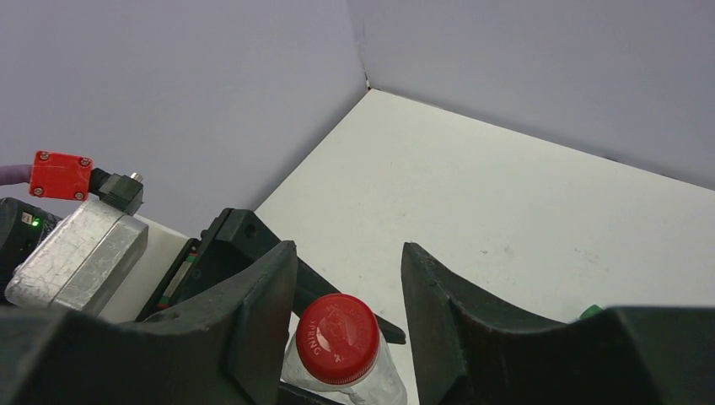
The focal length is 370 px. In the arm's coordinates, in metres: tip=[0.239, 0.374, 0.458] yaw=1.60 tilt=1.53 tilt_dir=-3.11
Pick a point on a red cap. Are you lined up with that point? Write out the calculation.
Red cap: pixel (341, 337)
Where the gripper would land if lowered vertically: below the image
Gap right in the image ≈ -0.004 m
Gap up in the image ≈ -0.034 m (measured in the arm's xy plane; from this camera angle, the point appears above the landing spot)
Image right, in the arm's axes = (cos(yaw), sin(yaw)) = (cos(1.60), sin(1.60)) = (-0.029, 1.000)
Image up, in the arm's axes = (-sin(yaw), cos(yaw)) = (-1.000, -0.029)
Move = gap right · image right + gap up · image up = -0.004 · (-0.029, 1.000) + (-0.034) · (-1.000, -0.029) = (0.034, -0.003) m
New position = tip + move = (0.239, 0.374) + (0.034, -0.003) = (0.273, 0.371) m
Length of the move = √(0.034² + (-0.003)²) = 0.034 m
Lined up (within 0.02 m)? 0.034 ≥ 0.02, so no
